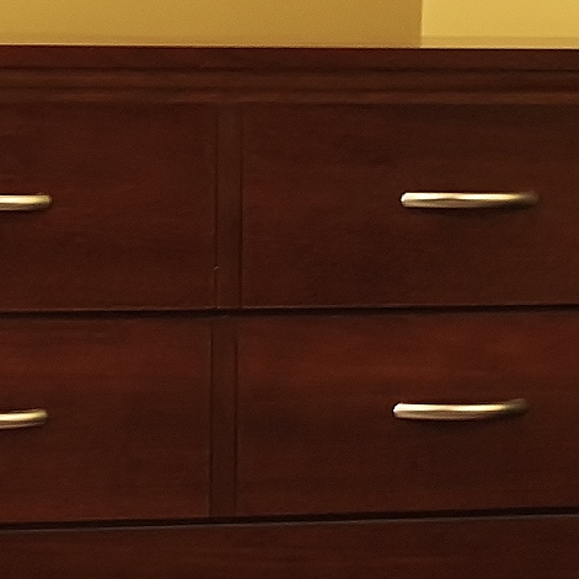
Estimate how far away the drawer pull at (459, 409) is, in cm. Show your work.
Edge pixels: (392, 413), (526, 408)
Physical size ≈ 11.7 cm
Size in pixels = √((526 − 392)² + (413 − 408)²) = 134 px
Focal length ≈ 2140 px
Distance from the camera = focal length × physical size / size in pixels = 2140 × 11.7 / 134 = 186.9 cm
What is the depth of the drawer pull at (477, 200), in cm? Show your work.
Edge pixels: (400, 200), (538, 200)
Physical size ≈ 11.8 cm
Size in pixels = 538 − 400 = 138 px
Distance from the camera = focal length × physical size / size in pixels = 2140 × 11.8 / 138 = 183.0 cm
